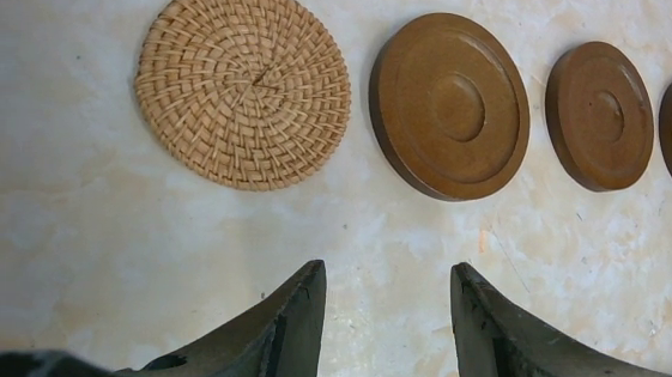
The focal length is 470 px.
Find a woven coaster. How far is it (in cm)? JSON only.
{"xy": [243, 83], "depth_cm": 21.3}
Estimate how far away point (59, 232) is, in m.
0.180
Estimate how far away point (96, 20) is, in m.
0.191
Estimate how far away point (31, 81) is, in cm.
17.9
